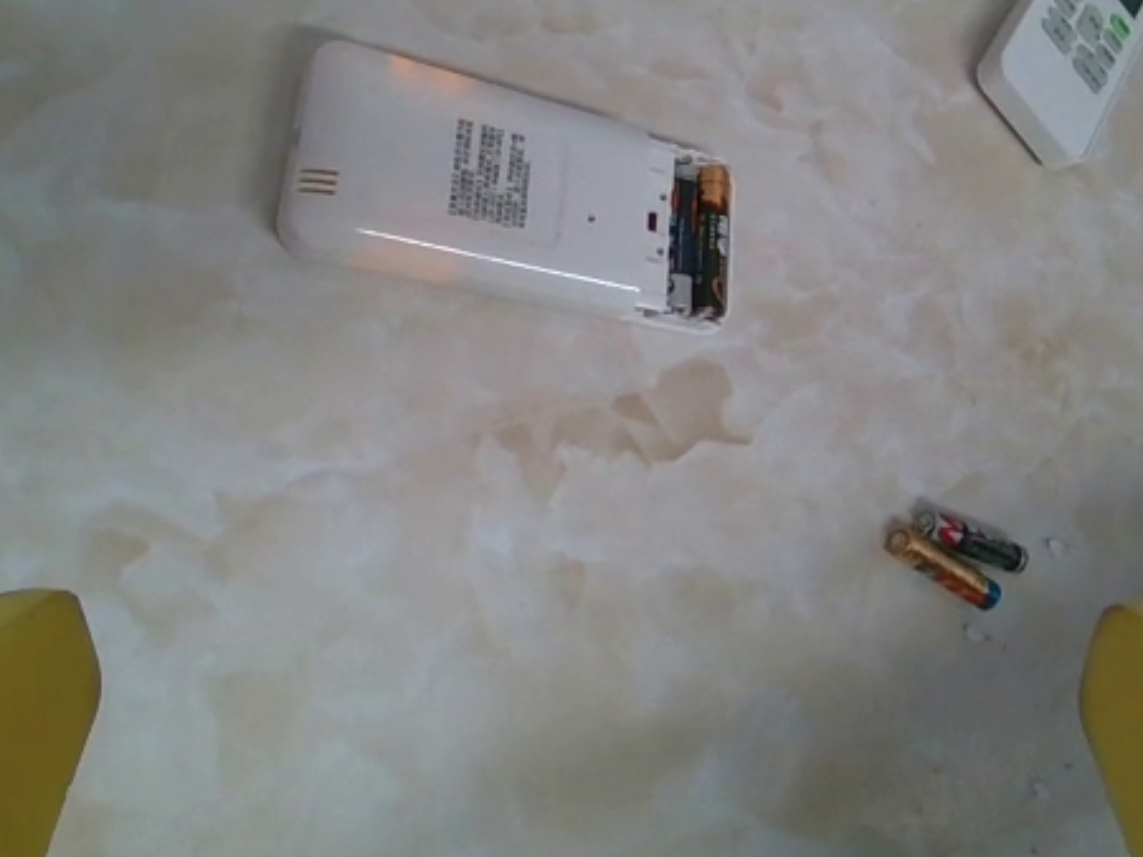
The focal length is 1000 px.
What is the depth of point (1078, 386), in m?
0.369
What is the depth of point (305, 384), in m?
0.236
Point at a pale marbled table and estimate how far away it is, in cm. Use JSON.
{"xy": [171, 480], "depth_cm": 21.8}
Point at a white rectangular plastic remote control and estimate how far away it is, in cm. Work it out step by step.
Location: (500, 188)
Opposite edges: (493, 292), (535, 96)
Apparent size = √((535 − 493)² + (292 − 96)²) = 200 px
Real size ≈ 5.4 cm
Depth = focal length × real size ÷ apparent size = 1000 × 5.4 ÷ 200 = 27.0 cm
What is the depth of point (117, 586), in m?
0.209
